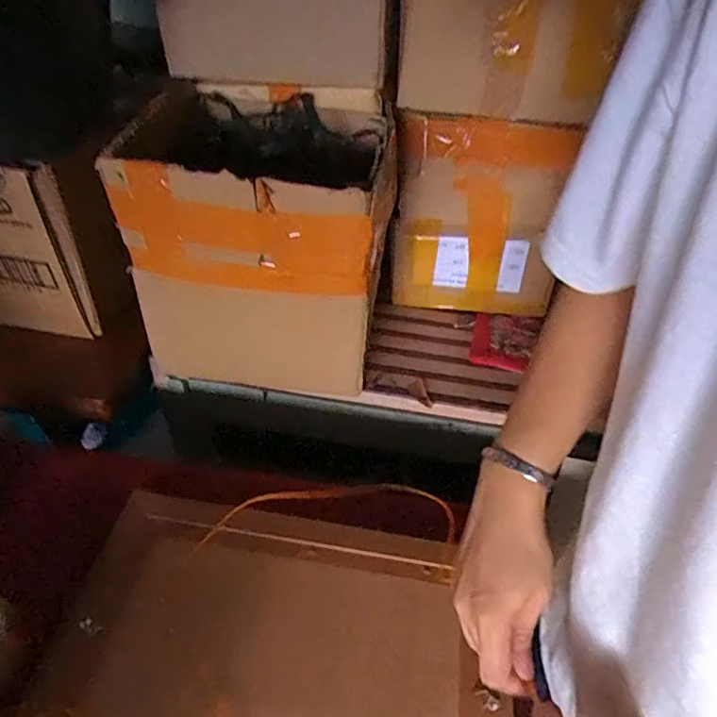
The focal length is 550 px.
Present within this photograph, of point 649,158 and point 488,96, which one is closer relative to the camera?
point 649,158

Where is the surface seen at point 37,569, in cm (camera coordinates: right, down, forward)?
(-32.2, 21.1, 55.0)

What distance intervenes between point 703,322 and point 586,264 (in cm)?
10.2

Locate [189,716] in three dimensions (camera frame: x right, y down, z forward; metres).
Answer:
(-0.142, 0.300, 0.459)

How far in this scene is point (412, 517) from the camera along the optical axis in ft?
2.000

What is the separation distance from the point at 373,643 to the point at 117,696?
226 mm

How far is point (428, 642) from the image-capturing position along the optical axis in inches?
20.63

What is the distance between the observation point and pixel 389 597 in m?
0.553

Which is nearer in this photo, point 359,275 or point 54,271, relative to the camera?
point 359,275

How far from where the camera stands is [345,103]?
0.735 m

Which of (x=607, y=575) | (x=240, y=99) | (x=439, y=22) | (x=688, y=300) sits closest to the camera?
(x=688, y=300)

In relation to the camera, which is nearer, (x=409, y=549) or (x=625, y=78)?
(x=625, y=78)

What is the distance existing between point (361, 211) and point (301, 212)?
6.1 centimetres

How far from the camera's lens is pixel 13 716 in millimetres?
440

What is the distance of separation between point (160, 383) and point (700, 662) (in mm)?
713

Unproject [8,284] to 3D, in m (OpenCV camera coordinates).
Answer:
(-0.466, -0.098, 0.728)

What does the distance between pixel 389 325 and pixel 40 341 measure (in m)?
0.512

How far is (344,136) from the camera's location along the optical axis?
729 mm

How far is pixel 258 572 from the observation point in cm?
56.0

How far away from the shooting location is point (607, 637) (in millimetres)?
363

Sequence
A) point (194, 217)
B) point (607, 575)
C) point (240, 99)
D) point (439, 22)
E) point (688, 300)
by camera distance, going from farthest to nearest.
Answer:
point (240, 99) > point (439, 22) > point (194, 217) > point (607, 575) > point (688, 300)

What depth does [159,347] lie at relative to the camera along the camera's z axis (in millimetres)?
724

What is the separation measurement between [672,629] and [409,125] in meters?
0.619
